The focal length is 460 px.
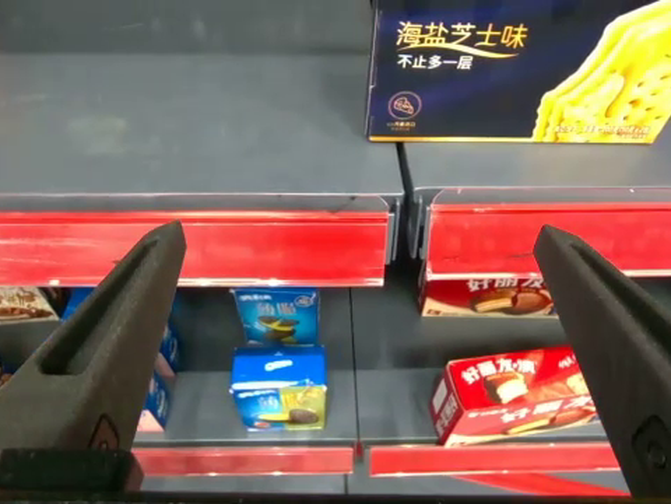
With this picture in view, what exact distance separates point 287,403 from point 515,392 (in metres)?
0.26

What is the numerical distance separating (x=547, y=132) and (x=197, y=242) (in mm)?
222

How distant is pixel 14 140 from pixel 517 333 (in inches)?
24.68

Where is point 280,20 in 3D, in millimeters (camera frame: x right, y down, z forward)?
(-41, -175, 341)

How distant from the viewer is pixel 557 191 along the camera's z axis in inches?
10.30

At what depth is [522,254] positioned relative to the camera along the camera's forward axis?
0.27 meters

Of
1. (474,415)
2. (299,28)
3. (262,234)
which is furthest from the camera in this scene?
(474,415)

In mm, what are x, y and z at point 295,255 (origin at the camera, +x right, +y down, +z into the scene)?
(-22, 2, 258)

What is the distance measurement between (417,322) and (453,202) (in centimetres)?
43.4

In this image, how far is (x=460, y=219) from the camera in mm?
258

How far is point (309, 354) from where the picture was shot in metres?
0.51

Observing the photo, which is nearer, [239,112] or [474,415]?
[239,112]

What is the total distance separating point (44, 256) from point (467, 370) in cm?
43.8

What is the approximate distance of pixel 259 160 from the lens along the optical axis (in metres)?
0.27

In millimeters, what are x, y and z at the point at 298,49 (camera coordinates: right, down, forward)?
(-28, -153, 341)

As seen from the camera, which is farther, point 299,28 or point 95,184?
point 299,28

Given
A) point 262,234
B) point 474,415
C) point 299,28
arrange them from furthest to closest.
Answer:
1. point 474,415
2. point 299,28
3. point 262,234

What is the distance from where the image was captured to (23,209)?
0.794ft

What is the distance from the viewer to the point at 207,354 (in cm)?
61.6

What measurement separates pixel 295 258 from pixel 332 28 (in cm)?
19.4

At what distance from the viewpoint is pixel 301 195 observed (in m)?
0.25

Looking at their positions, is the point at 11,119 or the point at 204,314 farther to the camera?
the point at 204,314

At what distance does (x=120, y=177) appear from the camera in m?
0.26
